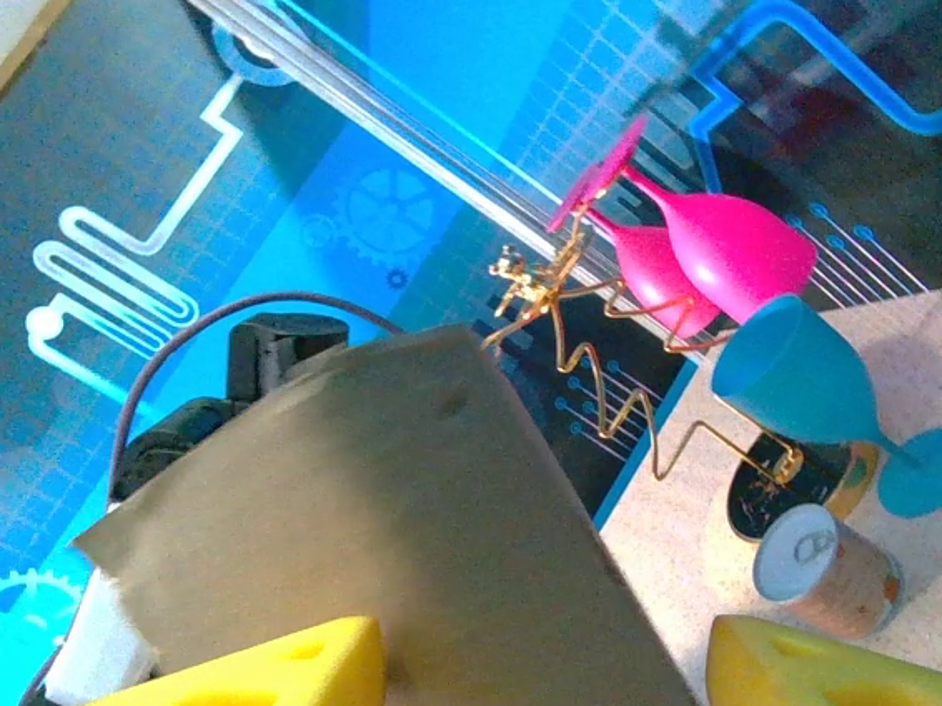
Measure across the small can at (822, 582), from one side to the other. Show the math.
Real size ≈ 6.7 cm
Edge pixels: (799, 618), (855, 533)
Size in pixels = √((855 − 799)² + (618 − 533)²) = 102 px
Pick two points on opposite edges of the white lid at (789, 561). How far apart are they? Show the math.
Real size ≈ 7.3 cm
Edge pixels: (767, 599), (822, 508)
Size in pixels = √((822 − 767)² + (599 − 508)²) = 106 px
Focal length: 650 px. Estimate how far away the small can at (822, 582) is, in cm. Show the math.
Distance = focal length × real size ÷ size in pixels = 650 × 6.7 ÷ 102 = 42.7 cm
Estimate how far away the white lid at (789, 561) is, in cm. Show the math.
Distance = focal length × real size ÷ size in pixels = 650 × 7.3 ÷ 106 = 44.8 cm
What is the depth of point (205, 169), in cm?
85.4
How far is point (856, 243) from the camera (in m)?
0.589
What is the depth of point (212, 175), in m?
0.856
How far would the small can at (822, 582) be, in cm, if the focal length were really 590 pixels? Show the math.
Distance = focal length × real size ÷ size in pixels = 590 × 6.7 ÷ 102 = 38.8 cm
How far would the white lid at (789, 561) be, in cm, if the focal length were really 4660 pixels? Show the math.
Distance = focal length × real size ÷ size in pixels = 4660 × 7.3 ÷ 106 = 320.9 cm
